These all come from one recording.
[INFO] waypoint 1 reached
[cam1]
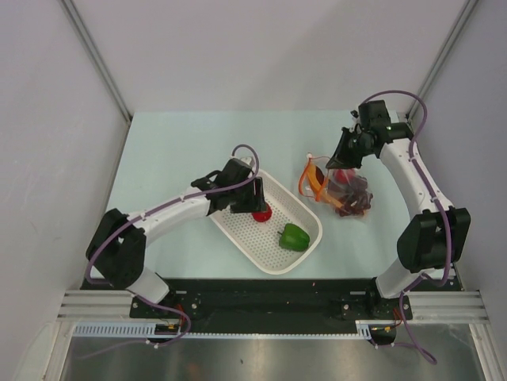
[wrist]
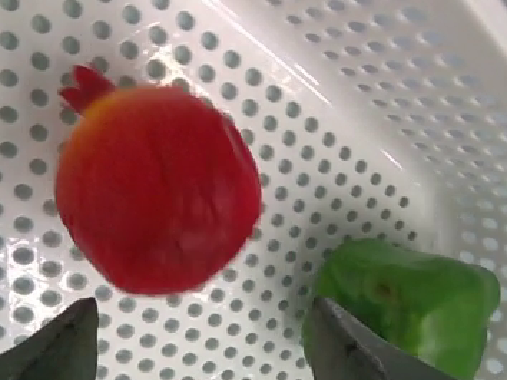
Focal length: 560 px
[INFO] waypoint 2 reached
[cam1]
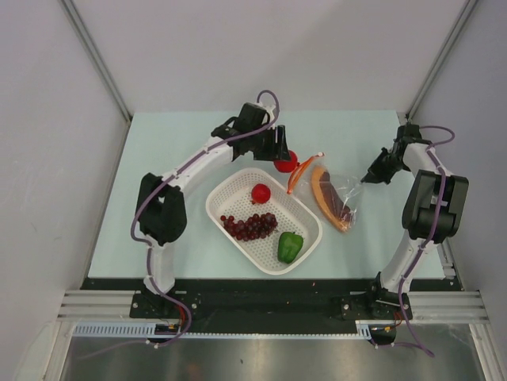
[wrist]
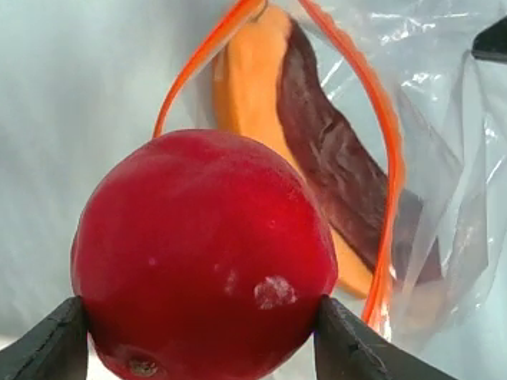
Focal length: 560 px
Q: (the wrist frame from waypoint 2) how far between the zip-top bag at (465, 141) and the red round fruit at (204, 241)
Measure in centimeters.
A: 36.5
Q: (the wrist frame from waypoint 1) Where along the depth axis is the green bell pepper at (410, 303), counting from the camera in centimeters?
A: 21.4
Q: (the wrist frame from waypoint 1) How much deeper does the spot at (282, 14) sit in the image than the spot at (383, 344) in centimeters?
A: 10.3
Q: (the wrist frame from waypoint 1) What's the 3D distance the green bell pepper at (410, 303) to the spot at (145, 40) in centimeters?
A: 13.9
